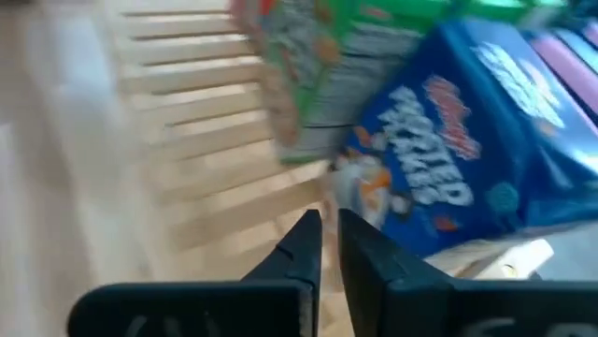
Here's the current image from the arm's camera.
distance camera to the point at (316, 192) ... 20.1 cm
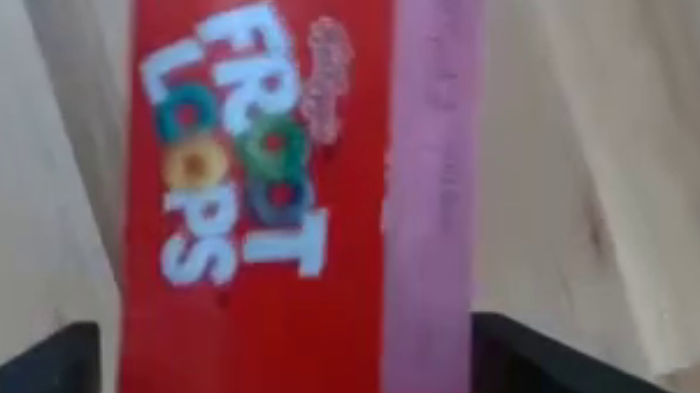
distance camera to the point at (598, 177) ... 22.1 cm
